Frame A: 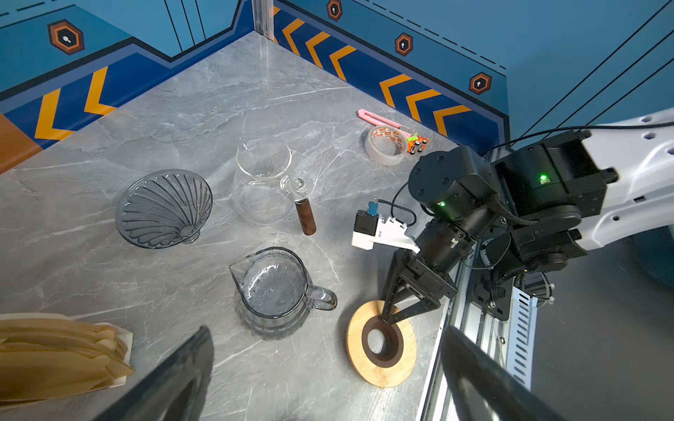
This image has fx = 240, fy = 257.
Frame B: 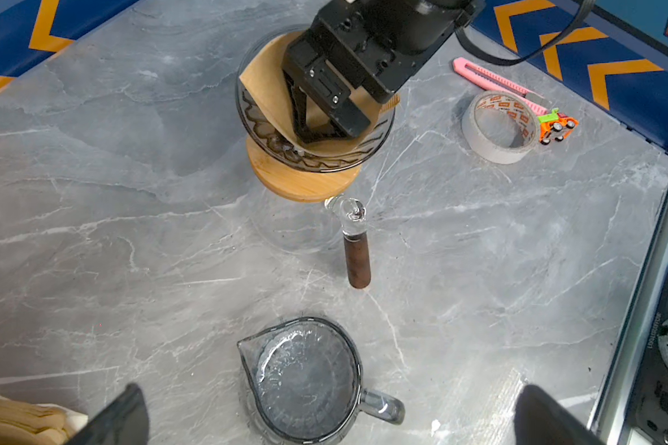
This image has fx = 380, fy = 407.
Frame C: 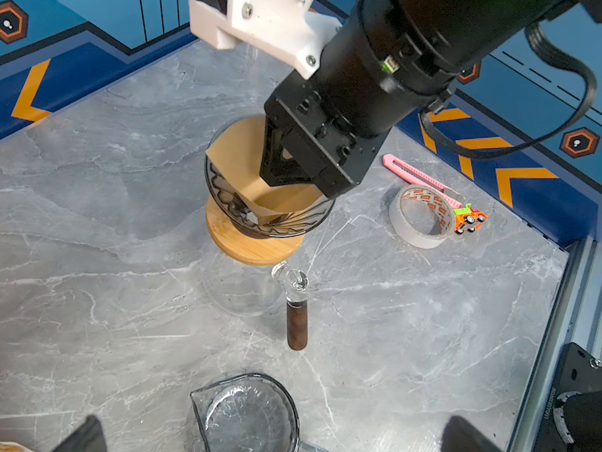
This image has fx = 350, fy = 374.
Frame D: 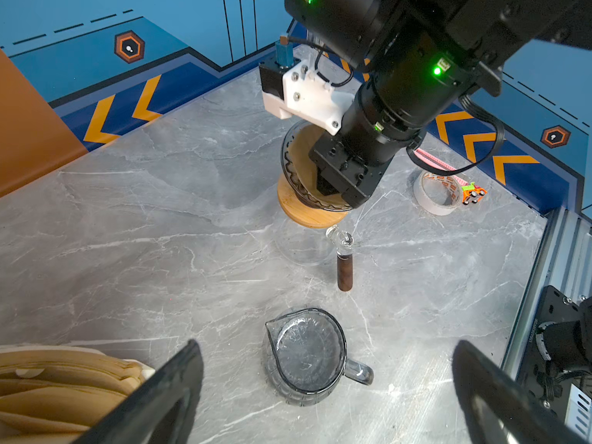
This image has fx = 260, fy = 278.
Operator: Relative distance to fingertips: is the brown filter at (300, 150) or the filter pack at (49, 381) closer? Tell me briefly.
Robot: closer: the brown filter
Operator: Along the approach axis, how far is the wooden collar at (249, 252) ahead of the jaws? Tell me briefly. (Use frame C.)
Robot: About 21.1 cm along the axis.
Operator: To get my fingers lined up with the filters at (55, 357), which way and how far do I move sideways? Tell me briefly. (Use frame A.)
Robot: 26.4 cm to the left, more or less.
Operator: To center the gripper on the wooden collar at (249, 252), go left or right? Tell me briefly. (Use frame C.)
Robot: My answer: left.
